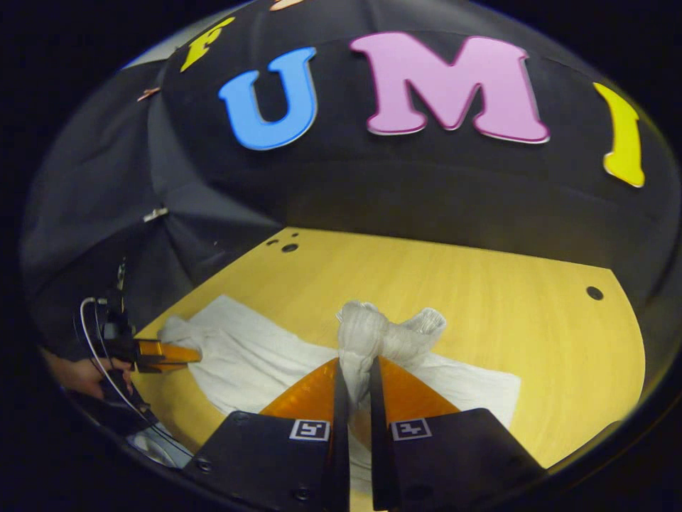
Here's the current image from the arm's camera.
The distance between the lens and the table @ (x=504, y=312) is 32.1 centimetres.
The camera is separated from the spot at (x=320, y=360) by 30.8 centimetres.
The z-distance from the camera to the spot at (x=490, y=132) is 31.8 centimetres.
